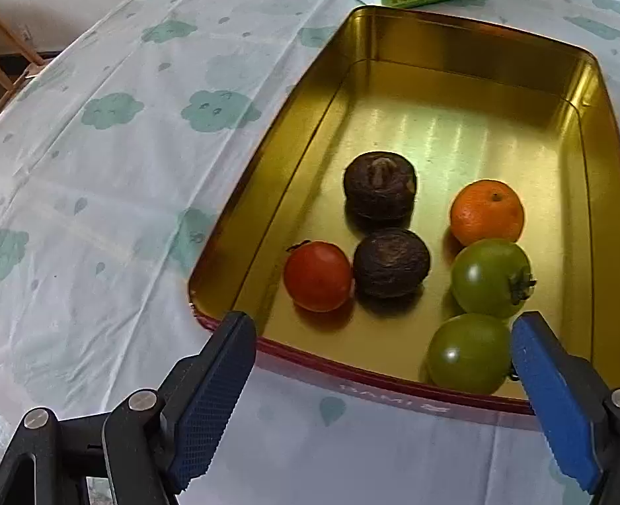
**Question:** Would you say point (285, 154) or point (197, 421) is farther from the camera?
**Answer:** Farther: point (285, 154)

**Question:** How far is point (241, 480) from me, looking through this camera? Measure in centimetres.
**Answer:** I'd say 15.9 cm.

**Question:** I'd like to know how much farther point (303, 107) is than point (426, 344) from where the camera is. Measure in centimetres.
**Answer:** 4.3 cm more distance.

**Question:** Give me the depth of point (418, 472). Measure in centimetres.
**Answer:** Roughly 15.1 cm from the viewpoint.

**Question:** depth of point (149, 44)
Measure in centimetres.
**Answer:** Estimated at 35.3 cm.

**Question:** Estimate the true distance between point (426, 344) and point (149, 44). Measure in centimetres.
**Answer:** About 37.5 cm apart.

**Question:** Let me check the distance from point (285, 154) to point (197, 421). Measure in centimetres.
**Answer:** My estimate is 16.3 cm.

